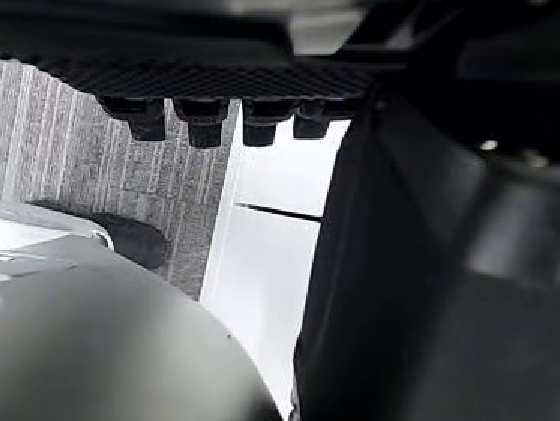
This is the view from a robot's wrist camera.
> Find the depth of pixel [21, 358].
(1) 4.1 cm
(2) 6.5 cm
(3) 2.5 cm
(2)
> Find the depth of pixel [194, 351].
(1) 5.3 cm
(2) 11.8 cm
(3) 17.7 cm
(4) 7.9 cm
(4)
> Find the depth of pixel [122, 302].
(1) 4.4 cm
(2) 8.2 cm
(2)
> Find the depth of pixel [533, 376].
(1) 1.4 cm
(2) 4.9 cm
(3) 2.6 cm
(2)
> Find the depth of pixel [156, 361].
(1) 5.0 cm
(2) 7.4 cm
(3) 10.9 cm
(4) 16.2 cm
(2)
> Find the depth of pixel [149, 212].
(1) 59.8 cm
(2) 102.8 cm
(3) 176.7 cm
(1)
